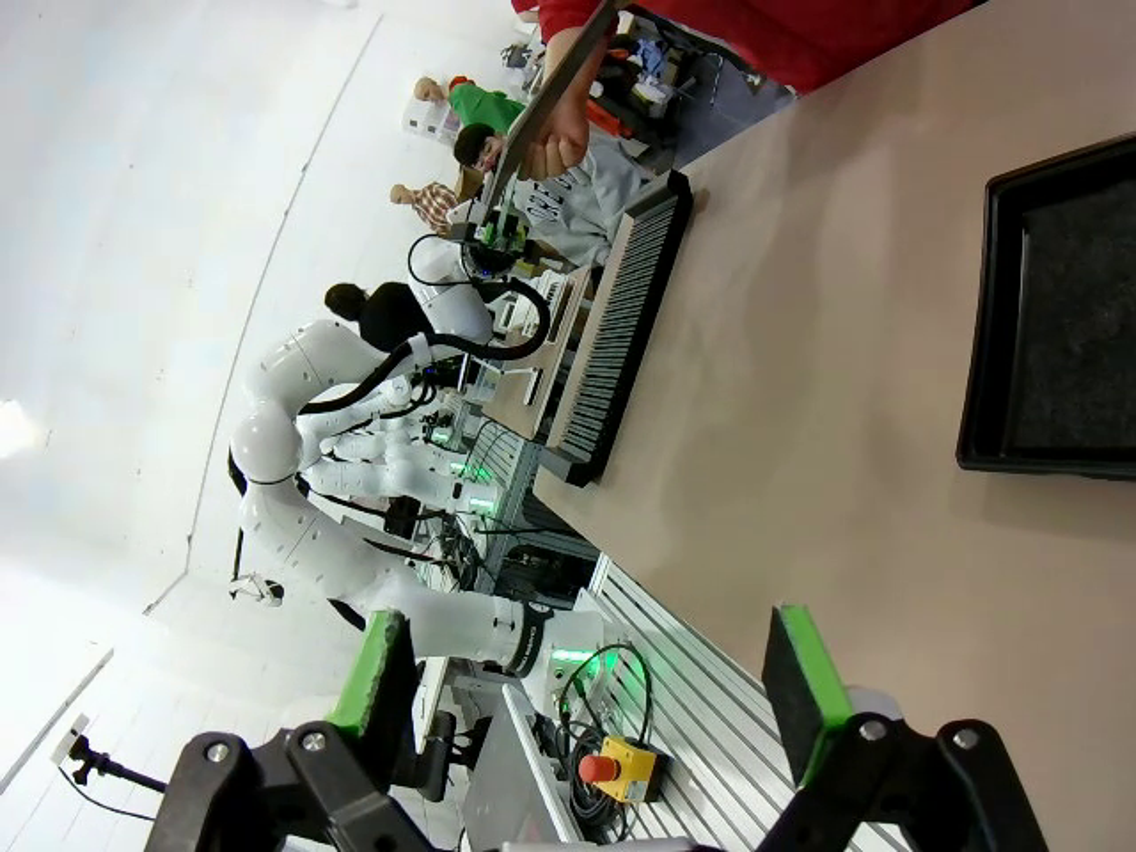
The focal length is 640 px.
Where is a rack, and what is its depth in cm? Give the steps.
Location: (620, 320)
Opposite edges: (565, 482), (672, 173)
Size in pixels = √((672 − 565)² + (482 − 173)²) = 327 px
Real size ≈ 47.7 cm
Depth = focal length × real size ÷ size in pixels = 640 × 47.7 ÷ 327 = 93.4 cm
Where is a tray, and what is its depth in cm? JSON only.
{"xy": [982, 320], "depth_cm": 31.3}
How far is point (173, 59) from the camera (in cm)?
392.1
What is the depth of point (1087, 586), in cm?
23.0
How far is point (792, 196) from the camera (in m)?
0.61
